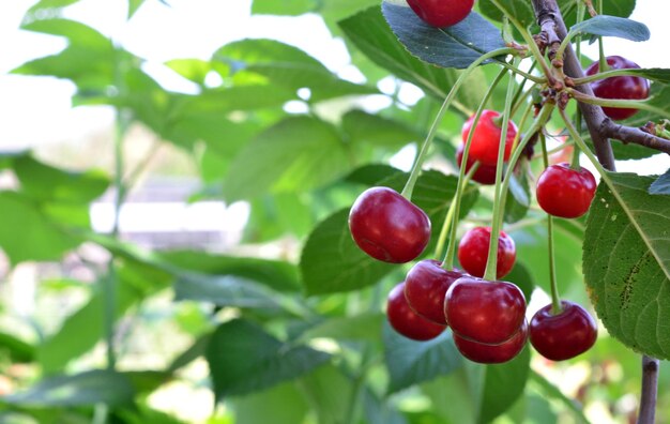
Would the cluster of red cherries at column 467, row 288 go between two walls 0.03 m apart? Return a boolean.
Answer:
false
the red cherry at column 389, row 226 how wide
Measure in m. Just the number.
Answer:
0.019
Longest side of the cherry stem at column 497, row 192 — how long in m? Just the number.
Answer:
0.049
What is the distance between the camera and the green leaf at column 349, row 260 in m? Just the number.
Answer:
0.408
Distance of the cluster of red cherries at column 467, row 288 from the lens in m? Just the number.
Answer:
0.300
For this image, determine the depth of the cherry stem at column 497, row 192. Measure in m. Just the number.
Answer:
0.305
